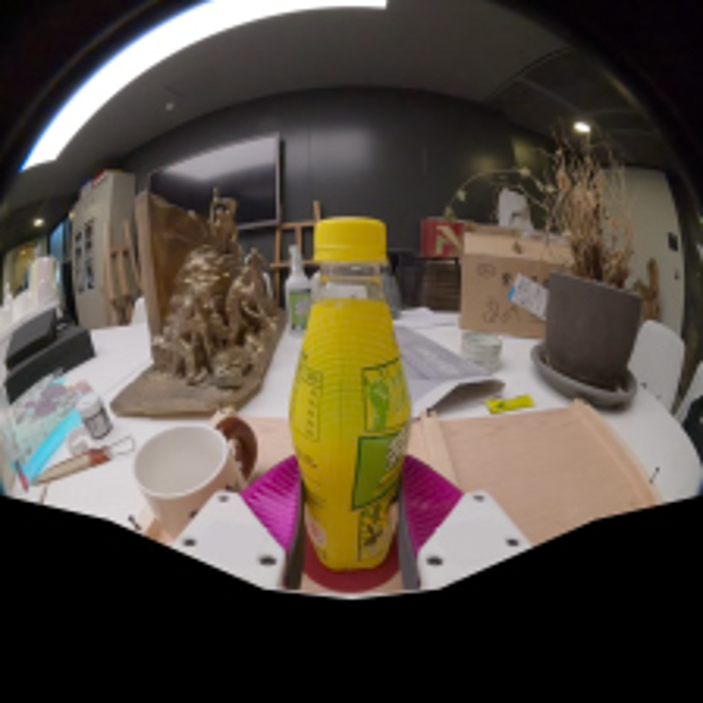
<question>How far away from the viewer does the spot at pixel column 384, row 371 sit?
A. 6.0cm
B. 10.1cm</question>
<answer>B</answer>
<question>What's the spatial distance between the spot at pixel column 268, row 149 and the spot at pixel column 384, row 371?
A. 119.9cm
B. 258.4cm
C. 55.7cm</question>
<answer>B</answer>
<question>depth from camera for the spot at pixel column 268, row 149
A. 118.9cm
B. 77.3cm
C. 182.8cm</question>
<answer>C</answer>
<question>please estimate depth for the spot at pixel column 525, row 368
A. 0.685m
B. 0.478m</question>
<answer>B</answer>
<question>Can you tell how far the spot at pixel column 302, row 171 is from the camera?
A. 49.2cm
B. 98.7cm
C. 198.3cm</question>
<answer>C</answer>
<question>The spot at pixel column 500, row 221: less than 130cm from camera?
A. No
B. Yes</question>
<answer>A</answer>
